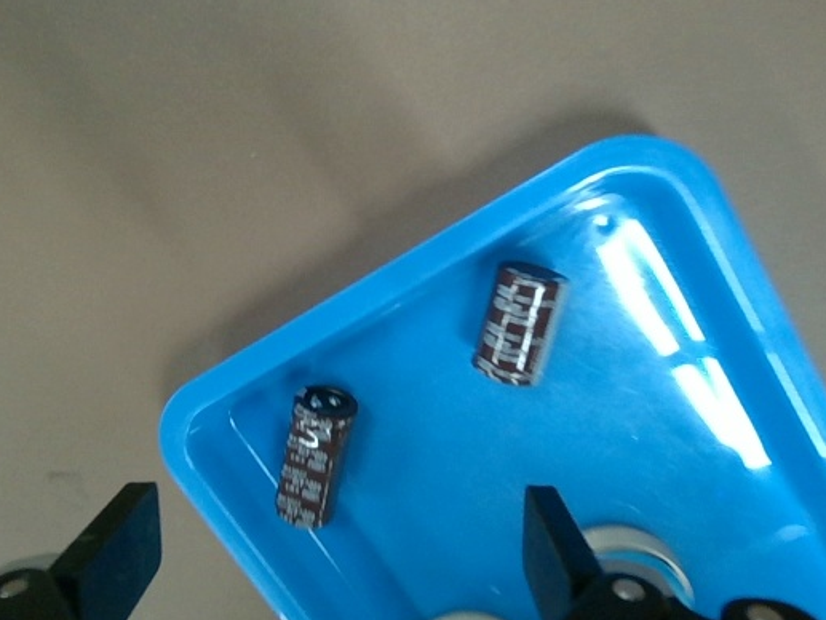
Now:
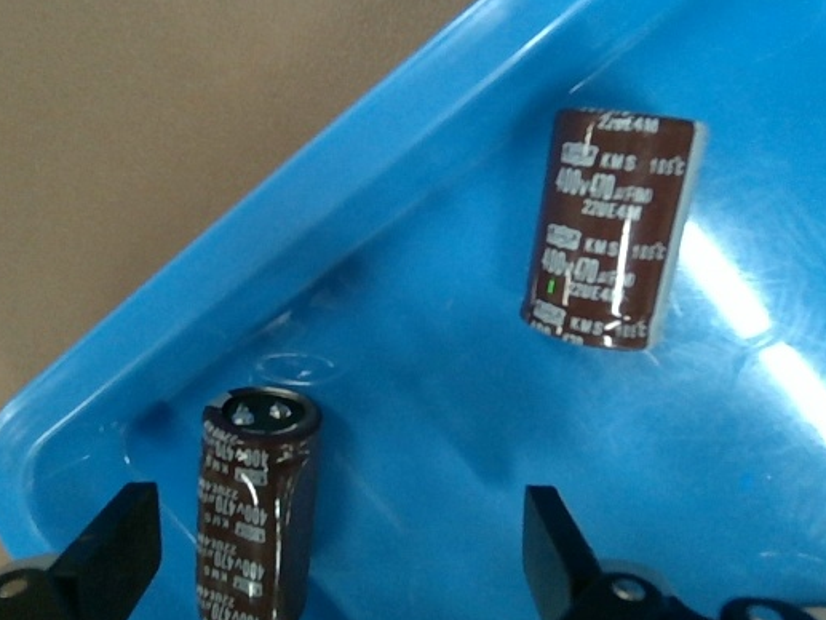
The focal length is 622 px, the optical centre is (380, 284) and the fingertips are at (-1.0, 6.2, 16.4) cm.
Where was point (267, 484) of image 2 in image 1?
[329, 440]
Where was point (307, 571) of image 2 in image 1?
[339, 491]
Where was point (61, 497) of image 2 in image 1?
[202, 442]
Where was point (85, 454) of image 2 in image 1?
[216, 417]
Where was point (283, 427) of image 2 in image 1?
[338, 410]
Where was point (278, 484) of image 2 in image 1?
[336, 441]
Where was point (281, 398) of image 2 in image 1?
[335, 394]
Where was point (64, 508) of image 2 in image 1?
[203, 447]
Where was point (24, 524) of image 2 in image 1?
[182, 455]
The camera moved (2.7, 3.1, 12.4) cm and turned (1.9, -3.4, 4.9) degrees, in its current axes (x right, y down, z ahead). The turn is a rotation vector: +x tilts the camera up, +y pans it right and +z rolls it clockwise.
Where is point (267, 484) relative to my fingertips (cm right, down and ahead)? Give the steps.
In image 1: (329, 440)
Lens distortion: small
Corrected for the turn = (329, 440) rotated by (-1.9, 3.4, -4.9) degrees = (380, 464)
Disparity in x = 380 - 267 = 113 px
Pixels from centre = 380 - 380 = 0 px
Depth = (focal length × move right - pixels from centre × move ahead) / disparity = (622 × 2.7 - 0 × 12.4) / 113 = (1679.4 - 0) / 113 = 1679.4 / 113 = 14.9 cm
Right of the camera = (x - centre x) × depth / focal length = (267 - 380) × 14.9 / 622 = -2.7 cm
Down from the camera = (y - centre y) × depth / focal length = (484 - 284) × 14.9 / 622 = 4.8 cm
From the fingertips = (right, down, depth) - fingertips = (-2.7, 4.8, 14.9) - (-1.0, 6.2, 16.4) = (-1.7, -1.4, -1.5) cm
Between the fingers? maybe
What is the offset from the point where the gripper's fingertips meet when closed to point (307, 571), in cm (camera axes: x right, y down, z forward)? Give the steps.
In image 1: (339, 491)
Lens distortion: small
Corrected for the turn = (339, 491) rotated by (-1.9, 3.4, -4.9) degrees = (395, 515)
Disparity in x = 395 - 307 = 88 px
Pixels from centre = 395 - 380 = 15 px
Depth = (focal length × move right - pixels from centre × move ahead) / disparity = (622 × 2.7 - 15 × 12.4) / 88 = (1679.4 - 186) / 88 = 1493.4 / 88 = 17.0 cm
Right of the camera = (x - centre x) × depth / focal length = (307 - 380) × 17.0 / 622 = -2.0 cm
Down from the camera = (y - centre y) × depth / focal length = (571 - 284) × 17.0 / 622 = 7.8 cm
From the fingertips = (right, down, depth) - fingertips = (-2.0, 7.8, 17.0) - (-1.0, 6.2, 16.4) = (-1.0, 1.6, 0.6) cm
Between the fingers? maybe
